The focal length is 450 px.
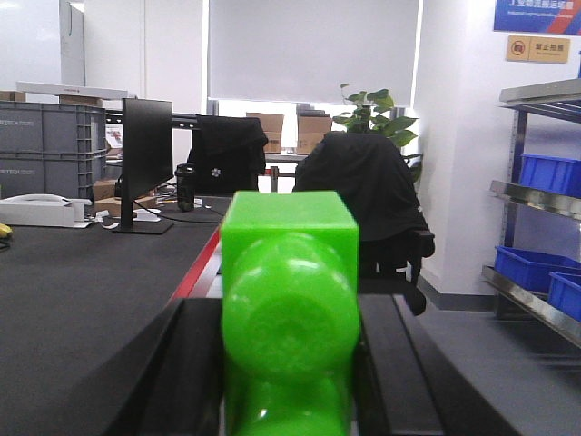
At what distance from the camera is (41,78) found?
2791mm

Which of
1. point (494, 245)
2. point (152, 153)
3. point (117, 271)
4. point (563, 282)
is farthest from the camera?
point (494, 245)

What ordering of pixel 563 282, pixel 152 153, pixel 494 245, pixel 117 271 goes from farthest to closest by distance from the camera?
1. pixel 494 245
2. pixel 563 282
3. pixel 152 153
4. pixel 117 271

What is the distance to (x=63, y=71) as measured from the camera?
2822 mm

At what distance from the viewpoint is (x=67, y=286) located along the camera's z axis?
989mm

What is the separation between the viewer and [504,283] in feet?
7.850

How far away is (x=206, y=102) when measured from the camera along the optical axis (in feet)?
10.743

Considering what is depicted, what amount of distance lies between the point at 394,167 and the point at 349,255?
2120 millimetres

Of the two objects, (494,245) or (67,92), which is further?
(494,245)

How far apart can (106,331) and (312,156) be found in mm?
1505

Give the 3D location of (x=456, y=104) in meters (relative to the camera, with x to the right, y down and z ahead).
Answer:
(1.016, -0.537, 2.601)

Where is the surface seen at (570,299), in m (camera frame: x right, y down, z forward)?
(1.262, 0.440, 1.962)

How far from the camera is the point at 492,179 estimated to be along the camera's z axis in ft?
8.601

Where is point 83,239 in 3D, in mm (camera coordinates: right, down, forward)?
(-597, 126, 1376)

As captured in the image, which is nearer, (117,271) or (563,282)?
(117,271)

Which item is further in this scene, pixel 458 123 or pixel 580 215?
pixel 458 123

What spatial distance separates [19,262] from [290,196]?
1.224 metres

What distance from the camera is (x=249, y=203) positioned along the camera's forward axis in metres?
0.114

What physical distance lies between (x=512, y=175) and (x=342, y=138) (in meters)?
1.088

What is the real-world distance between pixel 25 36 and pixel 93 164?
1.319 meters

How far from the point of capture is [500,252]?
2.468m

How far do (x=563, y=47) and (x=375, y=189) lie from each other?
1429 millimetres

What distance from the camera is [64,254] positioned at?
1.219 m
